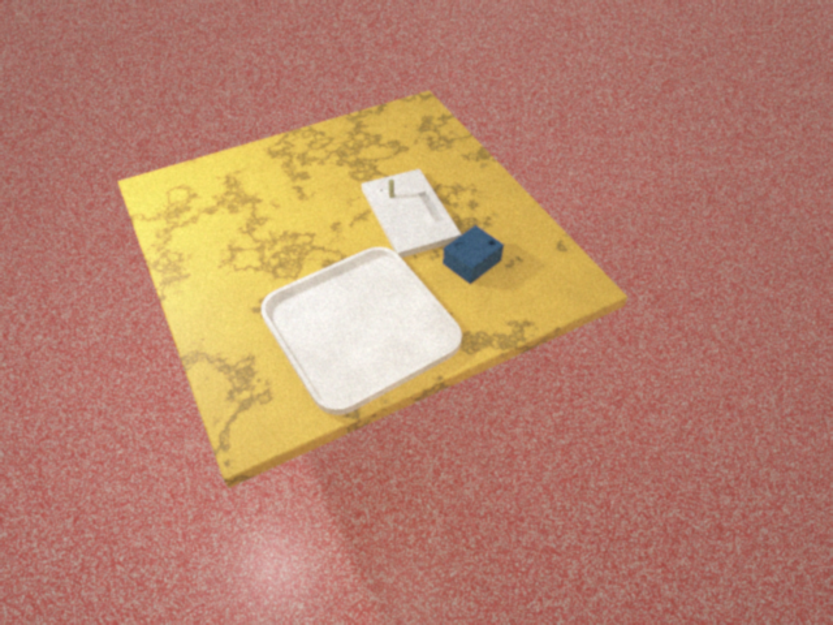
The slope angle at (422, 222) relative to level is 0 deg.
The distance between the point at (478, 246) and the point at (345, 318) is 26.3 centimetres.
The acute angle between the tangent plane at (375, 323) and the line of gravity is 90 deg.
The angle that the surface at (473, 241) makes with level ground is 1 deg.
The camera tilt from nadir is 38 deg.
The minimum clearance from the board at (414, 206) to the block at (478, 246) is 1.8 centimetres.
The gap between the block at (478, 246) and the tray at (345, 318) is 6.4 centimetres.
